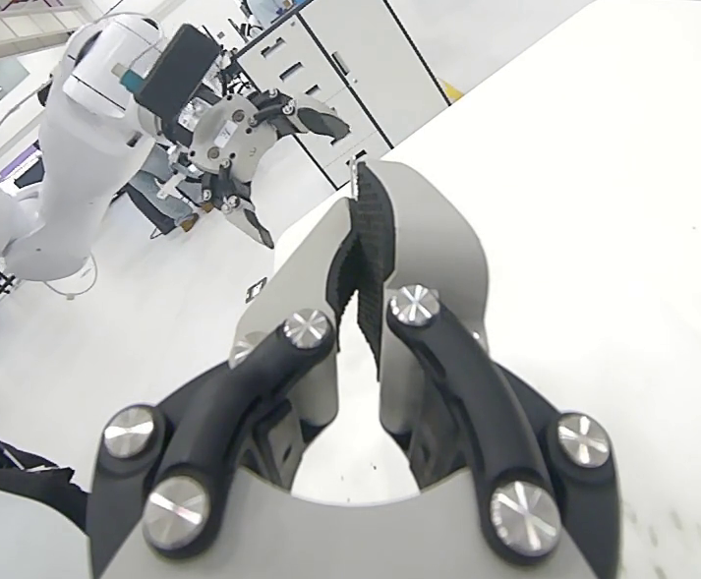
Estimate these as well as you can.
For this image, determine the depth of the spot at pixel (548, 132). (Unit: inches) Approx. 18.5 in
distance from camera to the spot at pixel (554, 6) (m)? Approx. 2.692 m
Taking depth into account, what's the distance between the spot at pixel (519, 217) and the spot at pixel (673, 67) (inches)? Approx. 8.2 in
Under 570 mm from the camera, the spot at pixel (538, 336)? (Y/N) Y
